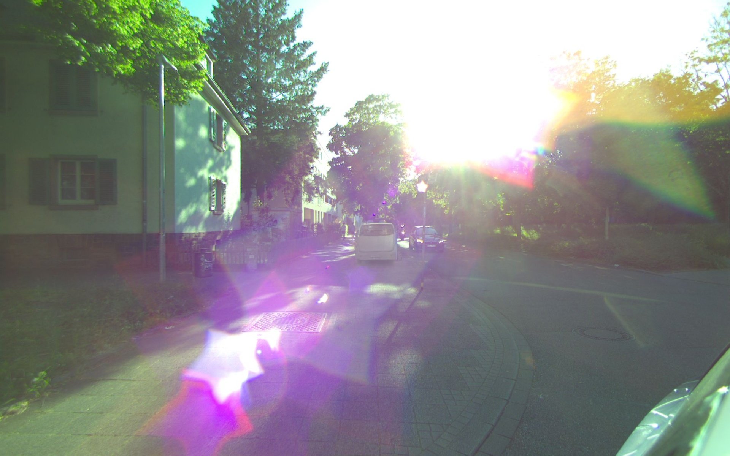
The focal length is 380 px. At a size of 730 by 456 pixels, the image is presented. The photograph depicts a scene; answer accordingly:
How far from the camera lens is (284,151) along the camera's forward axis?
1537 inches

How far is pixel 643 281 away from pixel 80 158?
645 inches

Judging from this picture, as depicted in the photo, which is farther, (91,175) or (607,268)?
(607,268)

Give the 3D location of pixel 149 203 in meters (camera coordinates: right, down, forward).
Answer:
(-6.53, -0.60, 11.71)

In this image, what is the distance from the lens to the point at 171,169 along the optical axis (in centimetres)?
1178

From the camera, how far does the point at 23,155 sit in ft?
36.9

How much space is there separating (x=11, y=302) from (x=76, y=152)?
6335mm

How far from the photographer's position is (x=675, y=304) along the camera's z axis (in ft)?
22.8

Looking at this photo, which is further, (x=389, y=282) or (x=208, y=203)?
(x=208, y=203)

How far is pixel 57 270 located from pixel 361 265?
9.29 meters

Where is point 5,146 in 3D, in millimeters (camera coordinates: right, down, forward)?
(-10522, -2193, 11192)

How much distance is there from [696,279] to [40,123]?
1937cm

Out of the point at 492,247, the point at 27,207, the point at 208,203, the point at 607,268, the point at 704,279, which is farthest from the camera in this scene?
the point at 492,247

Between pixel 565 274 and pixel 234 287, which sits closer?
pixel 234 287

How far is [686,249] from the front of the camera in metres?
12.8

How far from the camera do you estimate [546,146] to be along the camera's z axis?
74.9 ft

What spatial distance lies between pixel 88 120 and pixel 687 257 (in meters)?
19.6

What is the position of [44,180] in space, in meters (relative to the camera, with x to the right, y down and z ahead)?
(-9.42, -1.24, 11.27)

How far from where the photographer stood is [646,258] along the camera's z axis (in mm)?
12871

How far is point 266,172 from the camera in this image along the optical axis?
32.0m

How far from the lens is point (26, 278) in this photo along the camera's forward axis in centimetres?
950

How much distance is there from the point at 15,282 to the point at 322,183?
29.5 m

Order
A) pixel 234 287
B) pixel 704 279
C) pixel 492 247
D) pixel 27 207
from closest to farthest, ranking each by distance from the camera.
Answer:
pixel 234 287 → pixel 704 279 → pixel 27 207 → pixel 492 247
